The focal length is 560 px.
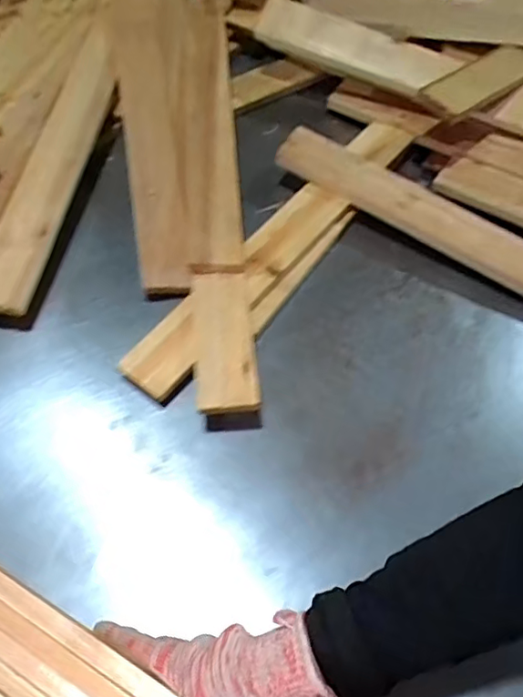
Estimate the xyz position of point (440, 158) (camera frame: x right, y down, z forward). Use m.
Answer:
(0.236, -0.250, 0.761)

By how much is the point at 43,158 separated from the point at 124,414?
13.47 inches

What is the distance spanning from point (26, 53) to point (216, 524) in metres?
0.70

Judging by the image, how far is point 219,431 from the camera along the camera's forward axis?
21.89 inches

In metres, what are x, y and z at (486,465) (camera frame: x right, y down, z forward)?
(0.223, 0.117, 0.560)

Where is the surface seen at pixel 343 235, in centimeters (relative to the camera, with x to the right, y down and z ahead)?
(10.1, -13.9, 70.1)

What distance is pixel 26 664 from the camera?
0.37 meters

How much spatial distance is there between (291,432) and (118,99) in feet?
1.62

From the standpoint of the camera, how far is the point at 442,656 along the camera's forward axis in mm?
336

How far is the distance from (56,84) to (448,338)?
23.23 inches

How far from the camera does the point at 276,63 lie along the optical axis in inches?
35.66

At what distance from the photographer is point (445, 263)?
681mm

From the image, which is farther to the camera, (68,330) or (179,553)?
(68,330)

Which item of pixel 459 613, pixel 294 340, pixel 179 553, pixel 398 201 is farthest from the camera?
pixel 398 201

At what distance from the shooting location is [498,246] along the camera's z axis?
680 mm

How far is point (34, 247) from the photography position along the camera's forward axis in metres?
0.61

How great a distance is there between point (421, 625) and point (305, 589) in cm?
17.7

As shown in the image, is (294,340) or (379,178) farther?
(379,178)

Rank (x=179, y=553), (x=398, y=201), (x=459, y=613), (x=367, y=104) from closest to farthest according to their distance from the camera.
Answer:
(x=459, y=613) → (x=179, y=553) → (x=398, y=201) → (x=367, y=104)

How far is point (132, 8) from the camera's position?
793 millimetres

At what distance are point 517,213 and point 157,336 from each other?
0.46 m

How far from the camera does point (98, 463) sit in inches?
21.26
